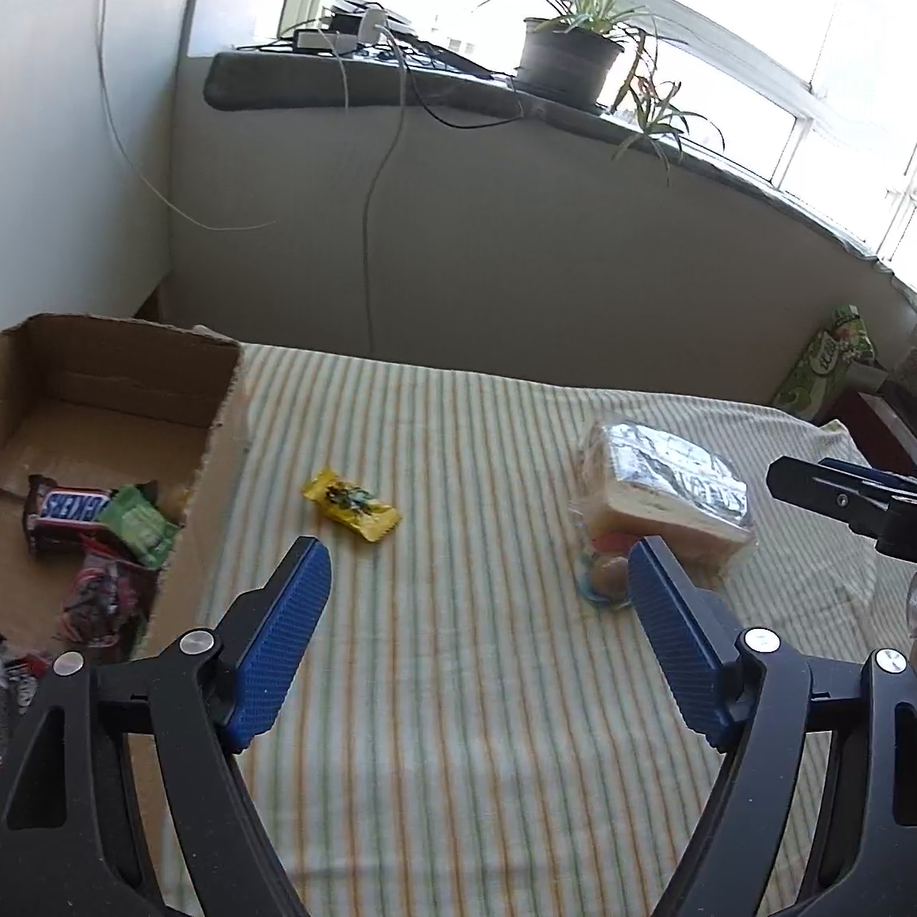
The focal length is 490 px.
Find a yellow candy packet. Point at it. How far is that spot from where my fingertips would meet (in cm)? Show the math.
Where the fingertips would meet: pixel (479, 542), depth ≈ 13.1 cm
Yellow candy packet: pixel (351, 504), depth ≈ 23.5 cm
Ahead = object depth − fingertip depth = 23.5 − 13.1 = 10.4 cm
Right of the fingertips ≈ -6.4 cm
Down from the fingertips ≈ 1.0 cm
Distance = √(ahead² + right² + down²) = √(10.4² + (-6.4)² + 1.0²) = 12.3 cm
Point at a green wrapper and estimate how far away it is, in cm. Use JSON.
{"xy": [138, 526], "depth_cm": 16.5}
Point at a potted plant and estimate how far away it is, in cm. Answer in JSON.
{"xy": [573, 51], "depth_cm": 49.8}
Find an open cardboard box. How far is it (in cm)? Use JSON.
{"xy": [213, 435], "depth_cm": 17.0}
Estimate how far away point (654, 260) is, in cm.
69.2
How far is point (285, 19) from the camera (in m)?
0.845
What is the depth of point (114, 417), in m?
0.230
